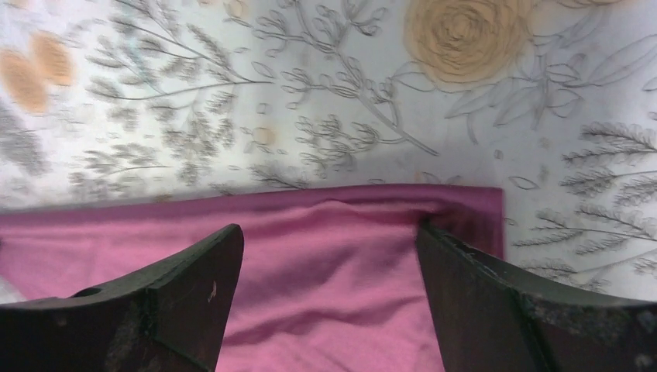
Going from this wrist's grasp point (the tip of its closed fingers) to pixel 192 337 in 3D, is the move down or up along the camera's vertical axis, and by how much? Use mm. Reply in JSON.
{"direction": "down", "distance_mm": 25}

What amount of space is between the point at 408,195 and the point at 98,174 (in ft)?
0.682

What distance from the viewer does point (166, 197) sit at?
208mm

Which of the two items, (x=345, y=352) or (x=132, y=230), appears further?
(x=132, y=230)

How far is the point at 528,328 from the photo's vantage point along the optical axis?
66 mm

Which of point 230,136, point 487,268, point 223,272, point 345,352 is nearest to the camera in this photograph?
point 487,268

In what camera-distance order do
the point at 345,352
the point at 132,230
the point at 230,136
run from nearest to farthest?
the point at 230,136 → the point at 345,352 → the point at 132,230

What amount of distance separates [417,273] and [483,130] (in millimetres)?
73

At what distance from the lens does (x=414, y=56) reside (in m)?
0.121

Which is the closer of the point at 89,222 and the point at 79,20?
the point at 79,20

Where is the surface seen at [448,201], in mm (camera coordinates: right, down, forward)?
(48, 5, 139)

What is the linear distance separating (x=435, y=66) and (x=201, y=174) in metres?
0.134

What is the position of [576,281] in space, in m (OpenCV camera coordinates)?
(0.100, 0.037, 0.135)

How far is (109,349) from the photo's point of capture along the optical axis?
0.203 feet

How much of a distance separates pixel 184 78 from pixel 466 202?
143 millimetres

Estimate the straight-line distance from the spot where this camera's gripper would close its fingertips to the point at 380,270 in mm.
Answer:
37

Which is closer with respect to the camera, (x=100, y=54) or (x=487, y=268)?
(x=487, y=268)

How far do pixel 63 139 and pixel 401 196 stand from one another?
227 millimetres

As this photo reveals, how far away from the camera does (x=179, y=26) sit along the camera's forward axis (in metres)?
0.152

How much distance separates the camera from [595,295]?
0.070 meters

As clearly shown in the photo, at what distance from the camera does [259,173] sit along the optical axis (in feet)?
0.563

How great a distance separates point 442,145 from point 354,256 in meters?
0.071

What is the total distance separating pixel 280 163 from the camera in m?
0.164

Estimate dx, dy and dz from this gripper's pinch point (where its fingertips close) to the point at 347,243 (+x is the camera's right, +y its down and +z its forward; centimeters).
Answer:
(0.9, 0.8, 1.8)

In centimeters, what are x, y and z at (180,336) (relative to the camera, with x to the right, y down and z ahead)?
(-4.1, 3.9, 8.9)

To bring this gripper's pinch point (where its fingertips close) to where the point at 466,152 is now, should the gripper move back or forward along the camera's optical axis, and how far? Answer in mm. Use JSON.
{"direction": "back", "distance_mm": 20}

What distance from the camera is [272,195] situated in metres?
0.174
